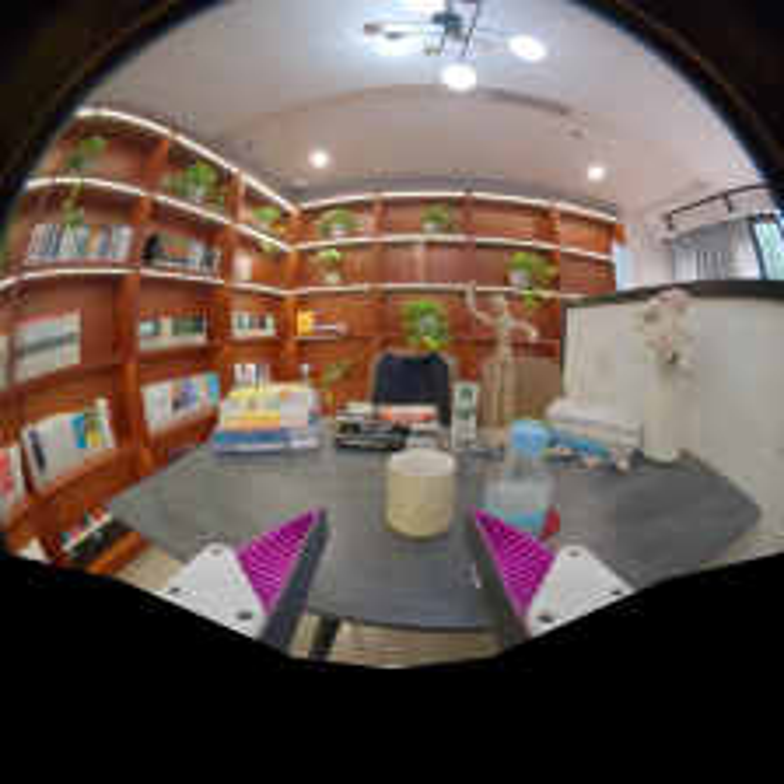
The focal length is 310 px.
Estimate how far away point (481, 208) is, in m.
2.258
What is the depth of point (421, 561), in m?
0.297
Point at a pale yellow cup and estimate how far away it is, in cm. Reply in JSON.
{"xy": [421, 484], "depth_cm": 32.7}
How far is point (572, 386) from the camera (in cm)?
130.3
